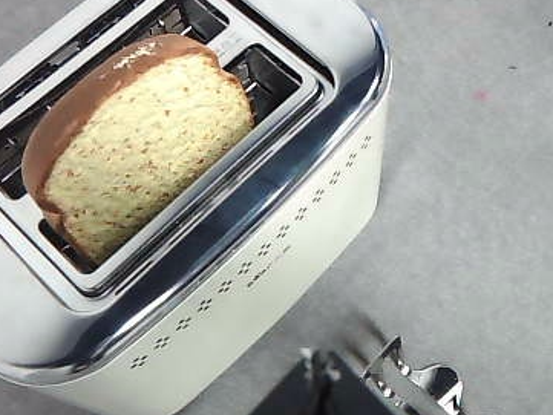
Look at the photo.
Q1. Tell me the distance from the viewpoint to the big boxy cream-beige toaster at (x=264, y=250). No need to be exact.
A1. 35 centimetres.

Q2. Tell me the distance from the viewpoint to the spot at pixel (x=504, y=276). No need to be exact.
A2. 48 centimetres.

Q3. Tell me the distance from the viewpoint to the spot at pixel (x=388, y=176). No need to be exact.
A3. 52 centimetres.

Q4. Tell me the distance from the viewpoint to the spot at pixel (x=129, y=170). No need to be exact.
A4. 32 centimetres.

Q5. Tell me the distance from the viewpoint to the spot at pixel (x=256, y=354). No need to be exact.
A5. 48 centimetres.

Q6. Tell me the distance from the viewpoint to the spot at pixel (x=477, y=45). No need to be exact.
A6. 56 centimetres.

